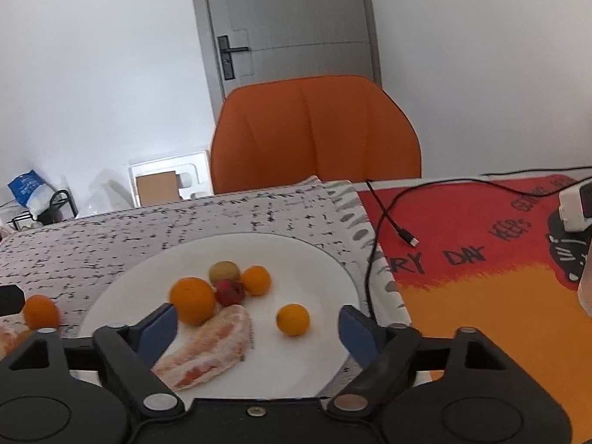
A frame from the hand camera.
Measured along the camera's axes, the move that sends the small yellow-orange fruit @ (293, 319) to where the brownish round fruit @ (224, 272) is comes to 5.4 centimetres left, 2.6 centimetres up and 5.9 centimetres forward.
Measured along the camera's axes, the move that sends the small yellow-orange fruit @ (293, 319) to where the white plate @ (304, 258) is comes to 1.4 centimetres right, 3.9 centimetres up and 5.1 centimetres forward.
